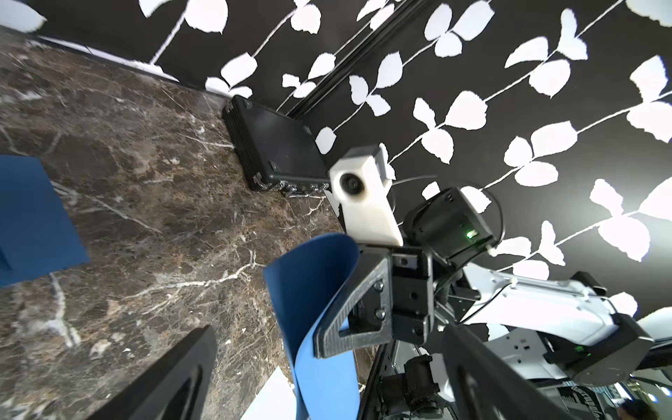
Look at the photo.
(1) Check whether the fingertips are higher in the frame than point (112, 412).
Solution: Yes.
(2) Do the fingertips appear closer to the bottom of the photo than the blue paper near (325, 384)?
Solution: No.
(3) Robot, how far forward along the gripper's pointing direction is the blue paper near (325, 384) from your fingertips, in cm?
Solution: 1.9 cm.
